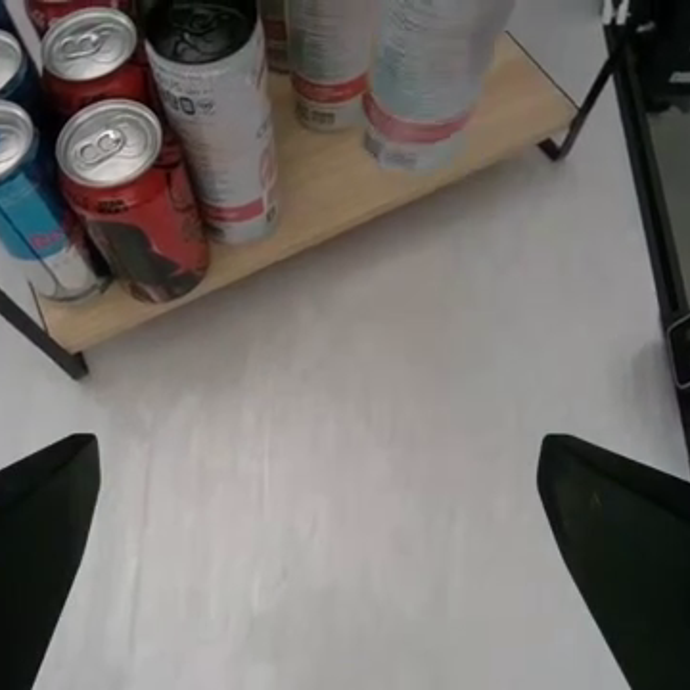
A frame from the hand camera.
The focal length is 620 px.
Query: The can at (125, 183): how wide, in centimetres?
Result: 5.9 cm
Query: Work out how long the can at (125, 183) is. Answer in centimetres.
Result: 12.2 cm
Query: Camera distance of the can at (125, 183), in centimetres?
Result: 30.1 cm
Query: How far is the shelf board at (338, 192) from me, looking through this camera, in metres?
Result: 0.430 m
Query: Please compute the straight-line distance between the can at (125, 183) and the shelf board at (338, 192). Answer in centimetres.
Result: 17.8 cm
